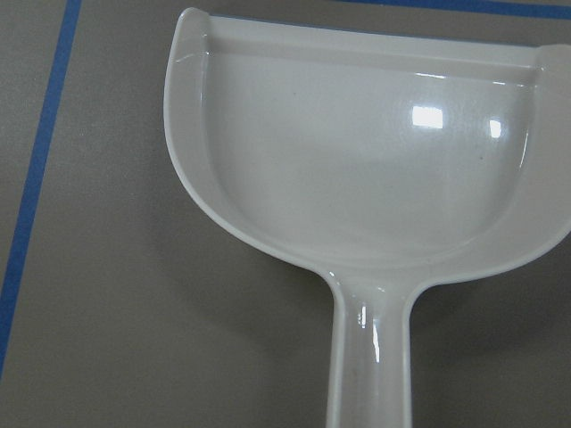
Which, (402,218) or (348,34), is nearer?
(402,218)

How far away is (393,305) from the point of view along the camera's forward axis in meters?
0.17

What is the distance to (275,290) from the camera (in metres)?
0.24

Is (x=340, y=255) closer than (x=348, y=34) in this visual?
Yes

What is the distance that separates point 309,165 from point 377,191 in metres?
0.04

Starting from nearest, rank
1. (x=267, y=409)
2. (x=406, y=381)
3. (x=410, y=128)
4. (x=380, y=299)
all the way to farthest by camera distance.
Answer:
(x=406, y=381) → (x=380, y=299) → (x=267, y=409) → (x=410, y=128)

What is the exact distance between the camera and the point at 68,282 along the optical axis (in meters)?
0.24

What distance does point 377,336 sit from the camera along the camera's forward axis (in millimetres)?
172

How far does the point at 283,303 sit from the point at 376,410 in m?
0.09

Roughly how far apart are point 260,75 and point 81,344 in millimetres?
192

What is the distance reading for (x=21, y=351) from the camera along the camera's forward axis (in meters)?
0.23

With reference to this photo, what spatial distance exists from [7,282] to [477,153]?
289 mm

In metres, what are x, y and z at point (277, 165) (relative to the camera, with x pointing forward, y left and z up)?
(0.252, 0.005, 0.031)

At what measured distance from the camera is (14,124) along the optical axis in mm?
260

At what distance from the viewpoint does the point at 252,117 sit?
25.8 centimetres

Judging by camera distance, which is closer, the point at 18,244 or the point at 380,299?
the point at 380,299

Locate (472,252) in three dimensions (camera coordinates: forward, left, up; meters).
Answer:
(0.232, -0.104, -0.020)

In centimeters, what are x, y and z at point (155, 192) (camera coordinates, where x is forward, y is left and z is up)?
(25.1, 7.9, 1.5)

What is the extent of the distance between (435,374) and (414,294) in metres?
0.09

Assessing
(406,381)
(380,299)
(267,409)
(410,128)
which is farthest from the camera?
(410,128)

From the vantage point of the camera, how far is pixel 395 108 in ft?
0.85

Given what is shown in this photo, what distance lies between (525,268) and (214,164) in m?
0.19

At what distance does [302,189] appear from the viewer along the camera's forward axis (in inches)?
9.80
